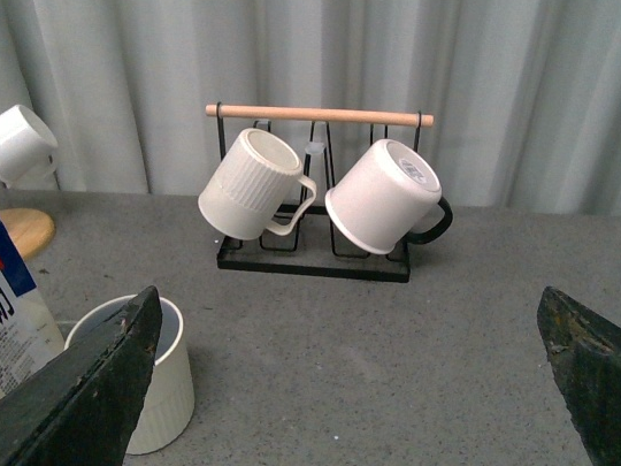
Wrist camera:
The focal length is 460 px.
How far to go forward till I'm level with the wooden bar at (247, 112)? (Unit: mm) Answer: About 416 mm, forward only.
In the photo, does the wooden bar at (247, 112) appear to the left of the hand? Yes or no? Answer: yes
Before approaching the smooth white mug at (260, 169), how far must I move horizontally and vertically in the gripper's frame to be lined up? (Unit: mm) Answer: Move 51 mm left and 133 mm down.
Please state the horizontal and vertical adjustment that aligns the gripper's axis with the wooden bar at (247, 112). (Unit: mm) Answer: Move the gripper 71 mm left and 107 mm down.
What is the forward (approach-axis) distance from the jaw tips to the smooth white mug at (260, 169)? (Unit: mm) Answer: Estimated 326 mm.
